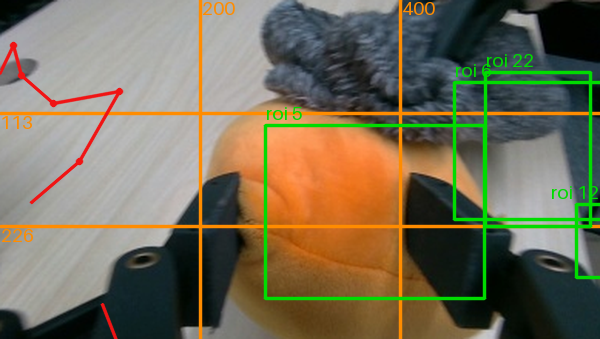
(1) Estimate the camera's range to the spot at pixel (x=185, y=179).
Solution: That's 24.2 cm.
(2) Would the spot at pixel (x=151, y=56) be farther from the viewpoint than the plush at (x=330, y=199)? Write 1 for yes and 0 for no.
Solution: 1
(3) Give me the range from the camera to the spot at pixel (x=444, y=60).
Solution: About 12.3 cm.
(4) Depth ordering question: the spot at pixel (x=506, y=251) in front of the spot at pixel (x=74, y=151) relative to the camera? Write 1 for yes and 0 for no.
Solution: 1
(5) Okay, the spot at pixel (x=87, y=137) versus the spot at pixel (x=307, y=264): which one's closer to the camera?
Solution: The spot at pixel (x=307, y=264) is the nearer one.
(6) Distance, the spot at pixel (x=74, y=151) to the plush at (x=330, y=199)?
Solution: Estimated: 26.0 cm.
